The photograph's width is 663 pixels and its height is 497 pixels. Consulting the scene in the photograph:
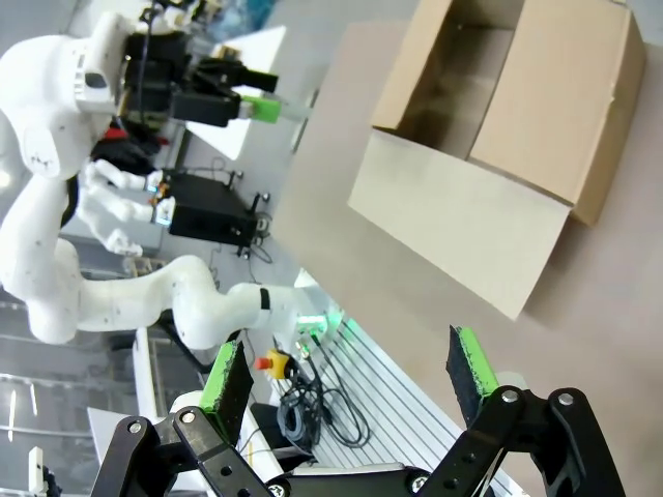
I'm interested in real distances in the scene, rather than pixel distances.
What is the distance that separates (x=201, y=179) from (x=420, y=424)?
2.981 meters

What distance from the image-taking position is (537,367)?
0.409m

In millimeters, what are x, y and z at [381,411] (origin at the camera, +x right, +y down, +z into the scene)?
(111, 347, 790)

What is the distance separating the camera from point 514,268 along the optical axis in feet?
1.180

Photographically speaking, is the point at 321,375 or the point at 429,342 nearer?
the point at 429,342

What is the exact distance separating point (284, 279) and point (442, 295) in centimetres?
193.6

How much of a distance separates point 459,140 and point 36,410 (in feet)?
11.953

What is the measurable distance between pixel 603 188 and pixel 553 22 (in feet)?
0.630

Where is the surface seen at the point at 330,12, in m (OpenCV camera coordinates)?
(-0.008, -1.809, 2.406)

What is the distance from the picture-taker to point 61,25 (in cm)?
308.8

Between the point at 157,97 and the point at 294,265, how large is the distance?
2.049 meters

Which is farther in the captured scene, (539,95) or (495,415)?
(539,95)

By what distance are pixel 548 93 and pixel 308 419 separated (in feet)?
3.020

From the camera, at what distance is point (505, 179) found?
14.76 inches

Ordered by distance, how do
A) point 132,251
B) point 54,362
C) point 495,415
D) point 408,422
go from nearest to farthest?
point 495,415, point 408,422, point 132,251, point 54,362

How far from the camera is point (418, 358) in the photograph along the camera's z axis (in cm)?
56.3

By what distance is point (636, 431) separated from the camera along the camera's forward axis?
285 millimetres

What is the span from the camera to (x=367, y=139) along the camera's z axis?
734mm

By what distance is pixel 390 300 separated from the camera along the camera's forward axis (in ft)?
2.064

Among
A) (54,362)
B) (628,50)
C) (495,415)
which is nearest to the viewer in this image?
(495,415)

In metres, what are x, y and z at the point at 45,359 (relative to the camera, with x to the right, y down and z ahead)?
(-2.816, 1.019, 2.842)

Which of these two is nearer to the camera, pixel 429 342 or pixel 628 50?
pixel 628 50

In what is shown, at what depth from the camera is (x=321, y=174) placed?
2.748 feet
